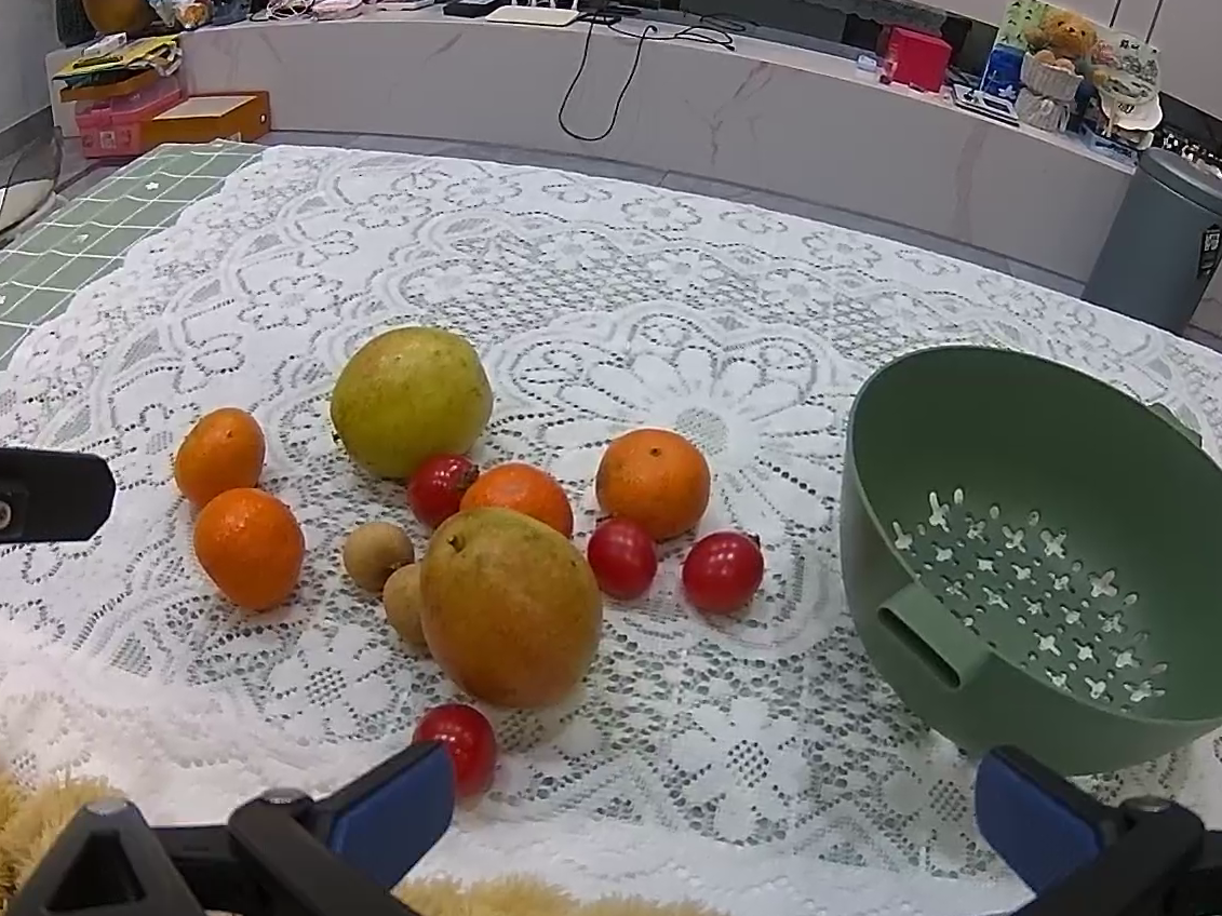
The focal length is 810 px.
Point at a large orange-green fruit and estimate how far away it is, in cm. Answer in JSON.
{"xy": [510, 594], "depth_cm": 23.6}
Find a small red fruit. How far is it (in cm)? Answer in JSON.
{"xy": [623, 555], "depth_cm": 30.8}
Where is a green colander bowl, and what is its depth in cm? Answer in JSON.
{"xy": [1062, 584], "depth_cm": 37.1}
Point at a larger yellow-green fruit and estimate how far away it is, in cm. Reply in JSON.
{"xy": [414, 394], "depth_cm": 30.9}
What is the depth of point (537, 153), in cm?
167.3
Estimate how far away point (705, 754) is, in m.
0.28
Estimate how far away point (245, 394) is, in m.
0.37
